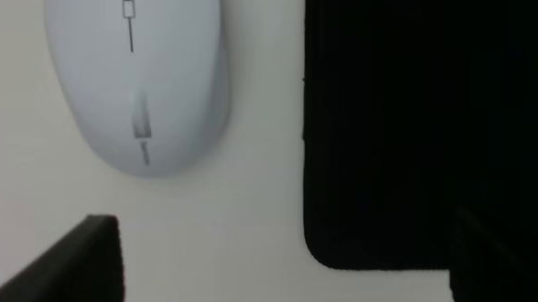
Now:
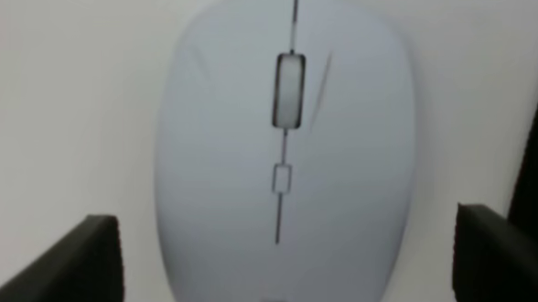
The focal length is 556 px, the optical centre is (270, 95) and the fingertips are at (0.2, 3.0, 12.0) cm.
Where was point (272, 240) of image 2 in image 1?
[128, 49]
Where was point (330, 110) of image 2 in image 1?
out of view
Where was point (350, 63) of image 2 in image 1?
out of view
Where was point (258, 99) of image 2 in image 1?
out of view
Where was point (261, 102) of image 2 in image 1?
out of view
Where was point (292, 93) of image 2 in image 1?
out of view
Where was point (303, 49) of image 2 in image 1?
out of view
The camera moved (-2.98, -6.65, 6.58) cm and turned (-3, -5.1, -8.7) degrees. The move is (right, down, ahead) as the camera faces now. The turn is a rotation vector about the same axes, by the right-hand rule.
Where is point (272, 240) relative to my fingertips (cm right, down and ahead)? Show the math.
Match in image 1: (128, 49)
Lens distortion: small
Without the rotation = (128, 49) rotated by (3, 5.1, 8.7) degrees = (189, 4)
Shift in y = 4 − 240 = -236 px
Pixels from centre = 4 − 95 = -91 px
Depth = (focal length × move down − pixels from centre × move ahead) ÷ shift = (556 × (-6.65) − (-91) × 6.58) ÷ (-236) = (-3697.4 − (-598.78)) ÷ (-236) = -3098.62 ÷ (-236) = 13.1 cm
Right of the camera = (x − centre x) × depth ÷ focal length = (272 − 270) × 13.1 ÷ 556 = 0.0 cm
Down from the camera = (y − centre y) × depth ÷ focal length = (240 − 95) × 13.1 ÷ 556 = 3.4 cm
From the fingertips = (right, down, depth) − fingertips = (0.0, 3.4, 13.1) − (0.2, 3.0, 12.0) = (-0.2, 0.4, 1.1) cm
Is that point where the fingertips would close? maybe
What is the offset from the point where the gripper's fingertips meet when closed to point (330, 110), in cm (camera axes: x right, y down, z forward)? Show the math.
Match in image 1: out of view, so can't triangulate
Depth ≈ 13.6 cm
Right of the camera = (x − centre x) × depth ÷ focal length = (330 − 270) × 13.6 ÷ 556 = 1.5 cm
Down from the camera = (y − centre y) × depth ÷ focal length = (110 − 95) × 13.6 ÷ 556 = 0.4 cm
From the fingertips = (right, down, depth) − fingertips = (1.5, 0.4, 13.6) − (0.2, 3.0, 12.0) = (1.3, -2.6, 1.6) cm
Is that point where the fingertips would close? no
